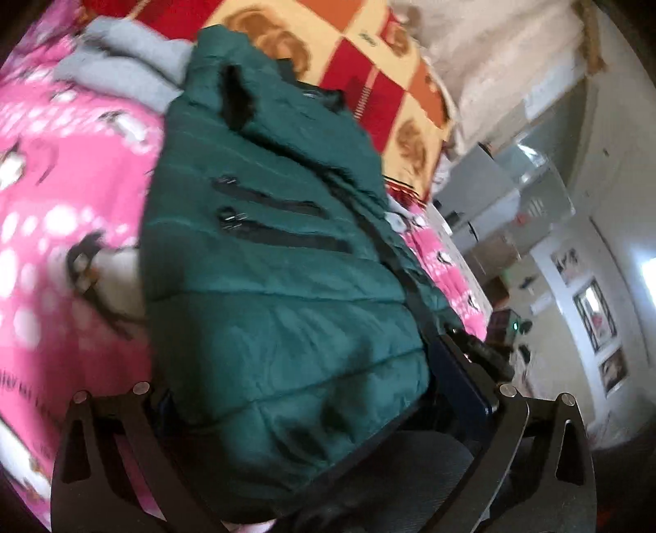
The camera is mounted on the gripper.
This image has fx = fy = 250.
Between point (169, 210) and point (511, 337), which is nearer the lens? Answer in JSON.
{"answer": "point (169, 210)"}
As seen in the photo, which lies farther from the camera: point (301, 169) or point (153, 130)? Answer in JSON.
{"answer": "point (301, 169)"}
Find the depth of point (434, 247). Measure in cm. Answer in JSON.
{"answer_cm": 65.8}
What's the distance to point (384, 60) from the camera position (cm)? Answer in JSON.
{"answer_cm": 48.2}
